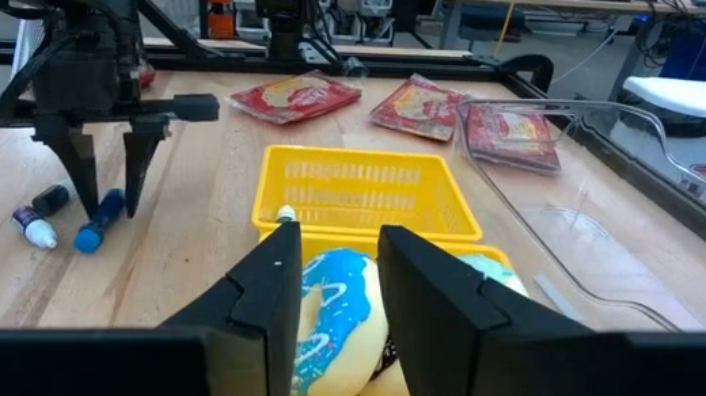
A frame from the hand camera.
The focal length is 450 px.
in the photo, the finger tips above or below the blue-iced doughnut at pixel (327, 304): Above.
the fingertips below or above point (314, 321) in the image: Above.
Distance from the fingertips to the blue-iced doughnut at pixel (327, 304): 119 millimetres.
